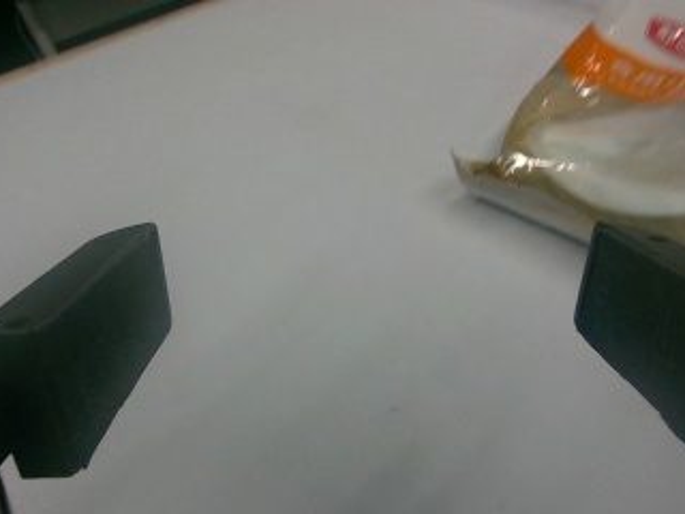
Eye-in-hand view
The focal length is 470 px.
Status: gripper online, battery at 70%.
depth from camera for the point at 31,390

Roughly 6.2 cm.

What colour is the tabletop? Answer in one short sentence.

The tabletop is white.

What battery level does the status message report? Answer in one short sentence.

The battery is at 70%.

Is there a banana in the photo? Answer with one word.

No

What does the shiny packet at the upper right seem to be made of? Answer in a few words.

Thin, glossy plastic film

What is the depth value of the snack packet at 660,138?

It's 19.5 cm away.

